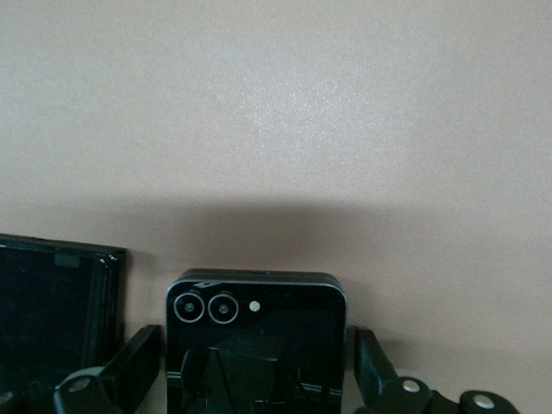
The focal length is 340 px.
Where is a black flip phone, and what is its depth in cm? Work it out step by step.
Location: (255, 338)
Edges: (166, 341), (343, 341)
Size in the image = 343 - 166 = 177 px
Real size ≈ 6.9 cm
Depth = focal length · real size / size in the image = 340 · 6.9 / 177 = 13.3 cm
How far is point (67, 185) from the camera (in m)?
0.139
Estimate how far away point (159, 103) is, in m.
0.135
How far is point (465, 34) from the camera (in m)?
0.131
